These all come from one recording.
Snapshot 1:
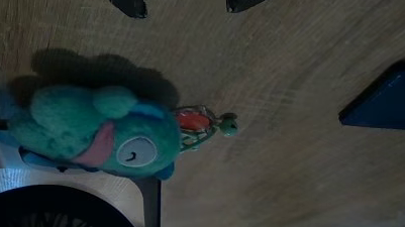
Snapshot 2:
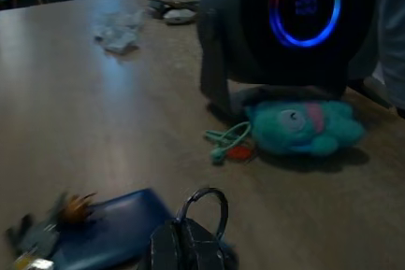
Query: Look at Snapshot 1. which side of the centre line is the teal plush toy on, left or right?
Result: left
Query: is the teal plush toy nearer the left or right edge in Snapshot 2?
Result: right
